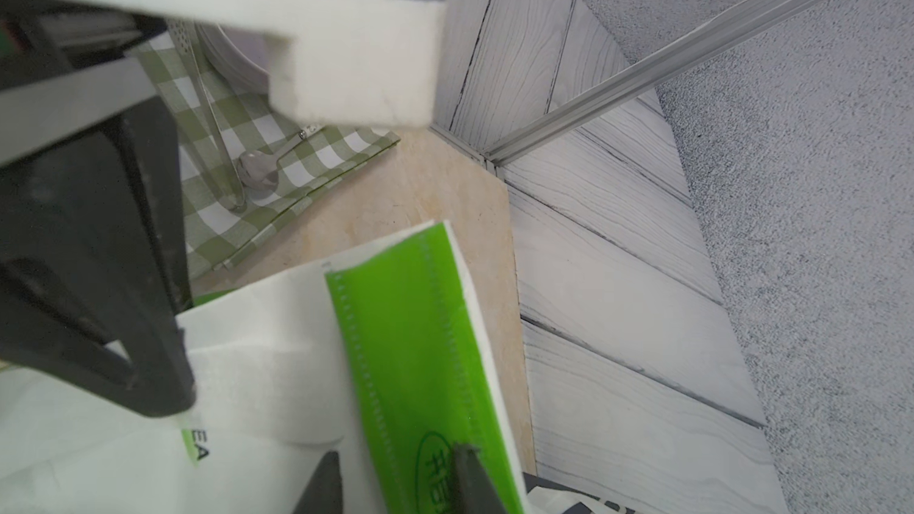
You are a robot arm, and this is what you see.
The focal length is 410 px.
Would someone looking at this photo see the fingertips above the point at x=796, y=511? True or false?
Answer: true
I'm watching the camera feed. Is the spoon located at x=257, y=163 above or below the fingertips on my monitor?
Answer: above
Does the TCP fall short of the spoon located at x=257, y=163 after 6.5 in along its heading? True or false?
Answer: true
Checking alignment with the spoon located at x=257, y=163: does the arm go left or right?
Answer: left
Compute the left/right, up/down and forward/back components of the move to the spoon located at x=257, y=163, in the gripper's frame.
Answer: left by 5.0 in, down by 1.0 in and forward by 10.7 in
